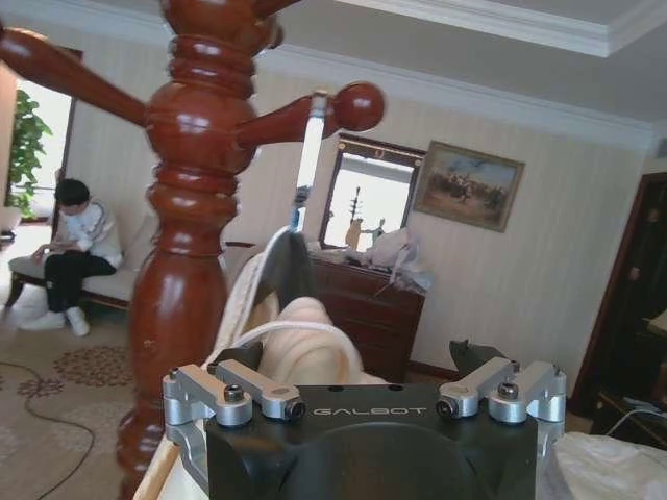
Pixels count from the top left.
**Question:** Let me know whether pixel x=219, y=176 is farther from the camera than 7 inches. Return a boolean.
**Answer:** True

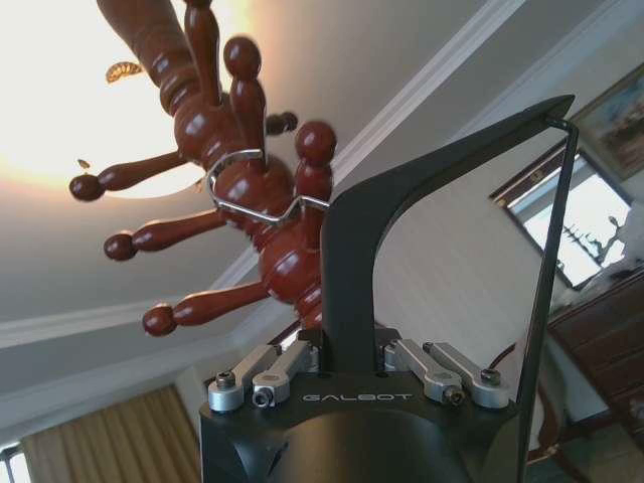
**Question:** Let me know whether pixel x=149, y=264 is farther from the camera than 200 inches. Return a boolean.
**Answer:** False

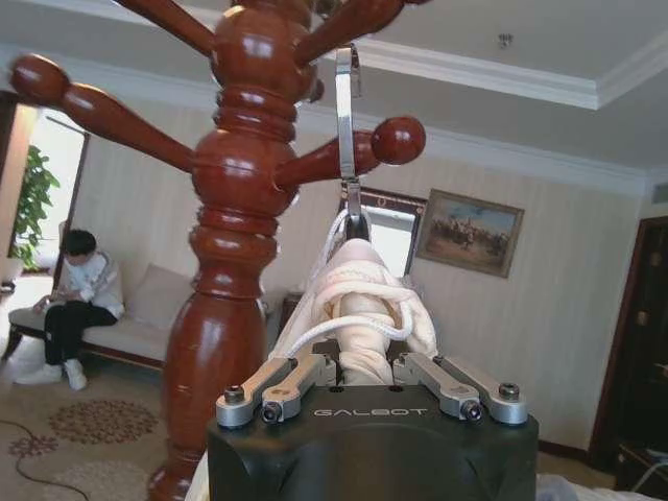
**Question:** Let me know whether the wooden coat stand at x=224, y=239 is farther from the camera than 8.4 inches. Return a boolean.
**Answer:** True

